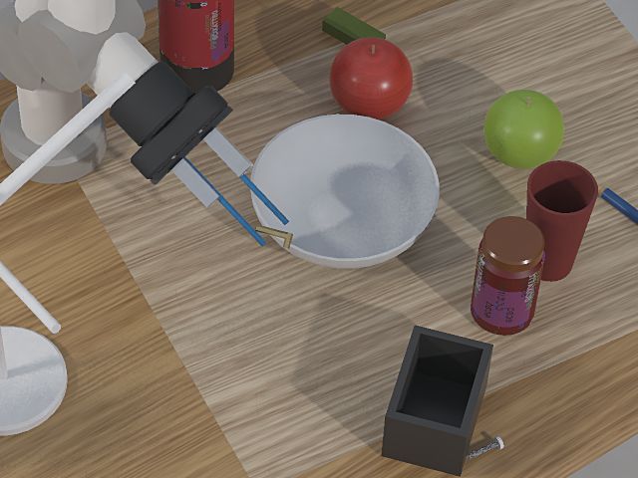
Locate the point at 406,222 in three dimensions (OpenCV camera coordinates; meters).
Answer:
(0.084, -0.016, 2.094)

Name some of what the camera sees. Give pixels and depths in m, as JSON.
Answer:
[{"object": "jar", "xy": [507, 276], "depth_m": 1.953}, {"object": "block", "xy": [348, 27], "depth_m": 2.245}]

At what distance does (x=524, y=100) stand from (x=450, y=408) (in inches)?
13.09

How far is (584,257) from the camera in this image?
6.855 ft

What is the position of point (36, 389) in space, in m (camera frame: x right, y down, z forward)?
(-0.256, 0.137, 1.961)

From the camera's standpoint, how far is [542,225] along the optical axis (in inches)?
78.64

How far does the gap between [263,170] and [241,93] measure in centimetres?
13.7

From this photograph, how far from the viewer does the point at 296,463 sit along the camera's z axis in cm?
193.7

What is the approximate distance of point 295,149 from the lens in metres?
2.127

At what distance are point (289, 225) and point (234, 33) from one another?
0.266 metres

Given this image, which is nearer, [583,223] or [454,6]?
[583,223]

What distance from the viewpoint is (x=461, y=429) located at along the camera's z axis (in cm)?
188.7

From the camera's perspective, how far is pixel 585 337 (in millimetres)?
2032

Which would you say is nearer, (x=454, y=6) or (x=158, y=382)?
(x=158, y=382)

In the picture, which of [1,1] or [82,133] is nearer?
[82,133]

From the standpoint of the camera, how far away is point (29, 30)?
1944 mm

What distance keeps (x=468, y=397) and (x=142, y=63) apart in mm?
426

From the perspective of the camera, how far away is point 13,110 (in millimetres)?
2137
